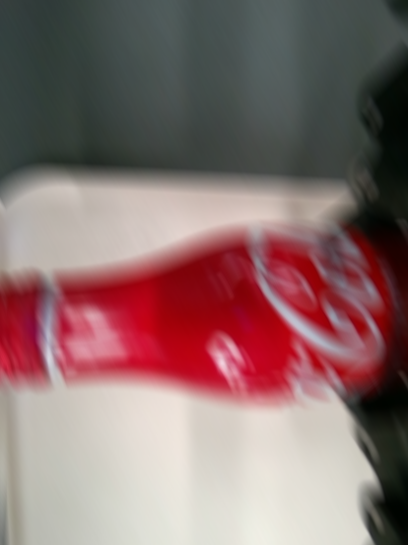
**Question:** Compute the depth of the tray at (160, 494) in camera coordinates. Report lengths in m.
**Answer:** 0.232 m

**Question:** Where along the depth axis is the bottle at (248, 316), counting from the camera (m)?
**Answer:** 0.094 m

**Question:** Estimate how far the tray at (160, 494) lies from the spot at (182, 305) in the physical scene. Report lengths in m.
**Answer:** 0.190 m

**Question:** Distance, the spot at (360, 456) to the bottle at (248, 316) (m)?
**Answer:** 0.206 m

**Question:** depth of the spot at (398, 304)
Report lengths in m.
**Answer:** 0.105 m

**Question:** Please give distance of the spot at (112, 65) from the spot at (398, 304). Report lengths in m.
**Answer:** 0.173 m

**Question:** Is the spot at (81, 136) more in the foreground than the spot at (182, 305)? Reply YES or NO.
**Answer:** NO

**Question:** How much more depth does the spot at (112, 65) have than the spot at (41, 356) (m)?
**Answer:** 0.097 m

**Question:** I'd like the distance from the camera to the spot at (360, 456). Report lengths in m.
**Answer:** 0.244 m

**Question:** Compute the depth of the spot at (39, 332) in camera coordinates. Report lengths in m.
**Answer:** 0.093 m

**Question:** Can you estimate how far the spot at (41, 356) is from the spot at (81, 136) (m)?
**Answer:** 0.137 m

